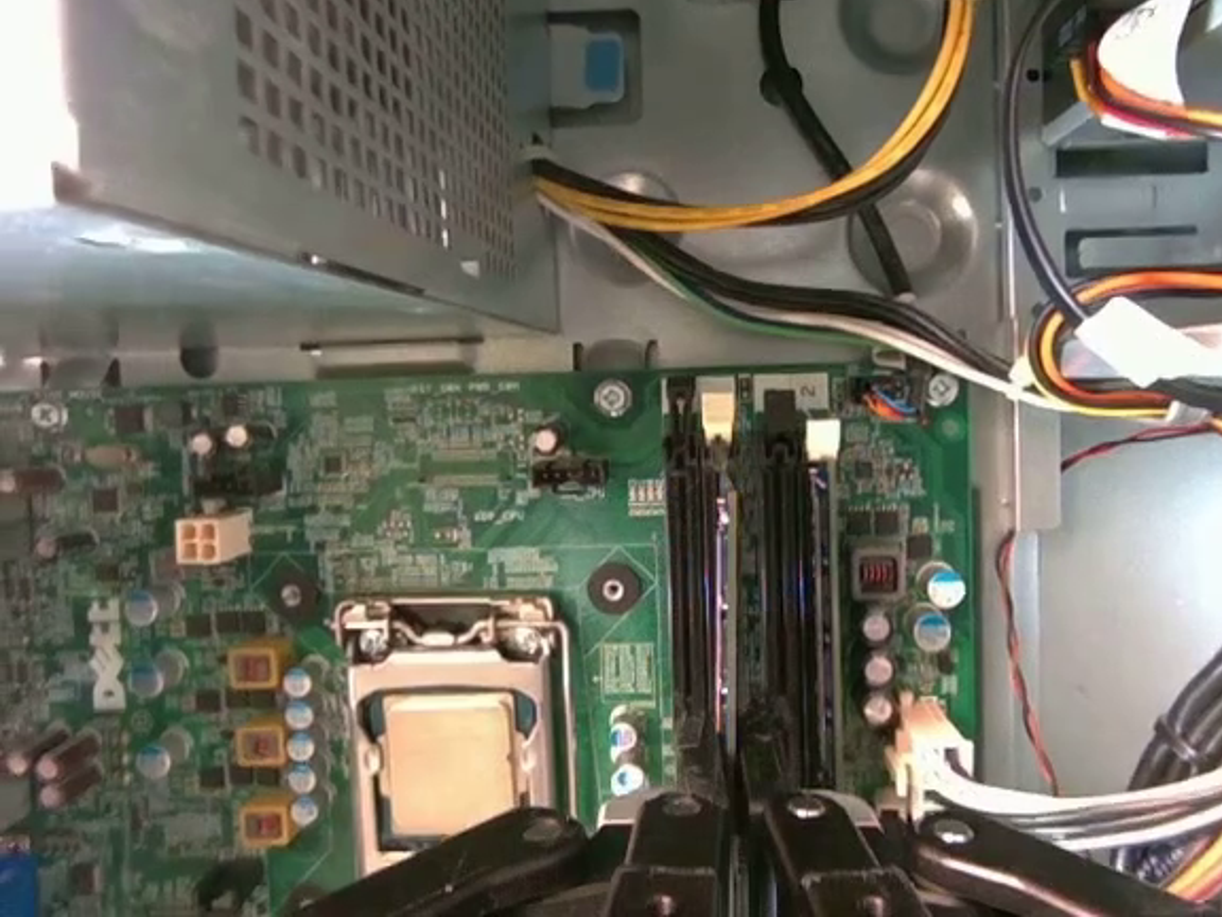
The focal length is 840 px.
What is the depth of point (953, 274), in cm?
19.4
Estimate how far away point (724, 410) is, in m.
0.17
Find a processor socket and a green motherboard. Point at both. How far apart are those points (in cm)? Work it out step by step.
Processor socket: at (455, 678), depth ~ 18.7 cm
Green motherboard: at (234, 561), depth ~ 19.4 cm
Offset in the image plane ~ 5.9 cm
Depth offset = 19.4 - 18.7 = 0.7 cm
Distance = sqrt(offset in the image plane**2 + depth offset**2) = sqrt(5.9**2 + 0.7**2) = 5.9 cm
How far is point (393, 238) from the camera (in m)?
0.10
